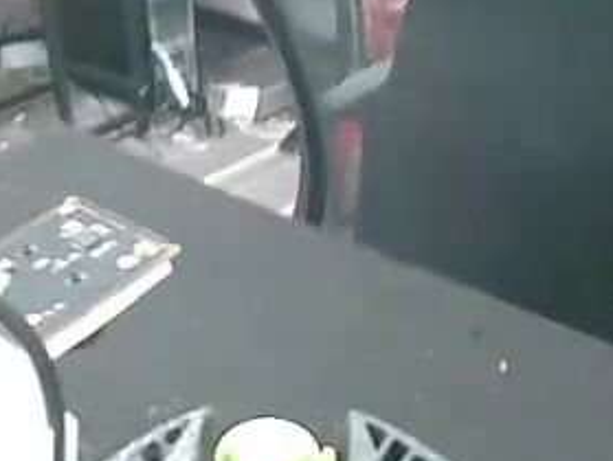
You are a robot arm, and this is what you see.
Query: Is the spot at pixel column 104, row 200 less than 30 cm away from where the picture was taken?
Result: No.
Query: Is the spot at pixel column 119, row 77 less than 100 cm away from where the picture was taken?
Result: No.
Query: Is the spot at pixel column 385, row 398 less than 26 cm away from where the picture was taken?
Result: No.
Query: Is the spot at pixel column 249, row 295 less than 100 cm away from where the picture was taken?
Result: Yes.
